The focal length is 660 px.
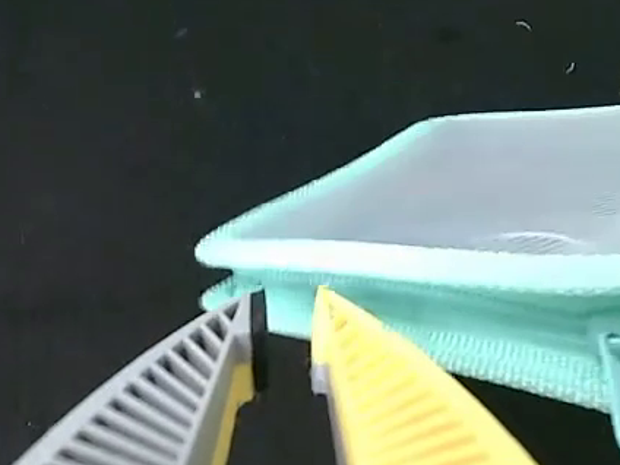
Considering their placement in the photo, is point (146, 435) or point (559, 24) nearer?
point (146, 435)

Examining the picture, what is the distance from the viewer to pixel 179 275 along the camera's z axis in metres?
0.30

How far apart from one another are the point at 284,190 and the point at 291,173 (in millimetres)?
12

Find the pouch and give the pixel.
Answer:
(547, 202)

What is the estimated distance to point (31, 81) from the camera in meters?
0.36

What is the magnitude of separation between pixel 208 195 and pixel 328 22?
0.459 ft

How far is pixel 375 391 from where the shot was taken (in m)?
0.10

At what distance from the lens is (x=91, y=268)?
0.988ft

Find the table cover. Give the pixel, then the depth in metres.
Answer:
(63, 84), 0.357 metres

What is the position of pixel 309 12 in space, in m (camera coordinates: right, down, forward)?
(0.000, -0.133, 0.395)

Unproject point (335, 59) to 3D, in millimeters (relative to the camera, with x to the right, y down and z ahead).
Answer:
(15, -99, 376)

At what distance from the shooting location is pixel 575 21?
40.1 centimetres

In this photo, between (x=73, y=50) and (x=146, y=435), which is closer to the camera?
(x=146, y=435)

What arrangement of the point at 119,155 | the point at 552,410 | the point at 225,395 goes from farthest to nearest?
1. the point at 119,155
2. the point at 552,410
3. the point at 225,395

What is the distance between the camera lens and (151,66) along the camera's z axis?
366 millimetres

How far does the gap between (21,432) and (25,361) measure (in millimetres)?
29

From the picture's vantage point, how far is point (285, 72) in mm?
369

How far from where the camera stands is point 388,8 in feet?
1.31

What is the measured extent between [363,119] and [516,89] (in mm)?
91
